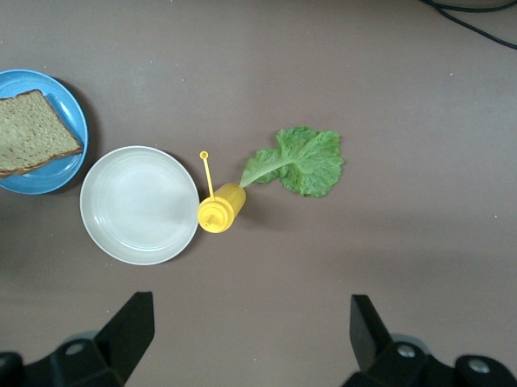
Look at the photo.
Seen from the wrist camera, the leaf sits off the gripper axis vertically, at 5 cm up.
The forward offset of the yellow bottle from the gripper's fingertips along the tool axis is 26 cm.
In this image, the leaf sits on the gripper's right.
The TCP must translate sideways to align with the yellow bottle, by 6 cm left.
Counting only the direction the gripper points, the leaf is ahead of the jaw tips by 38 cm.
